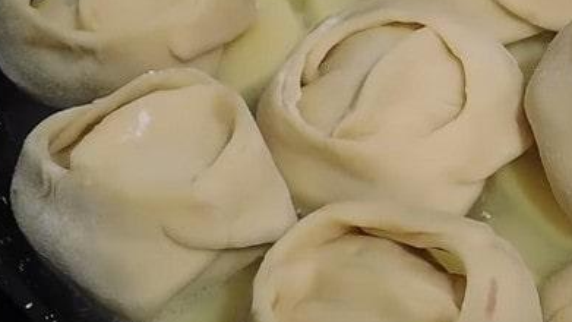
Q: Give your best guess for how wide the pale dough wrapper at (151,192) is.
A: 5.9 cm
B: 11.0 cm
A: A
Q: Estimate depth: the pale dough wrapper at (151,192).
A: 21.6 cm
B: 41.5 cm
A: B
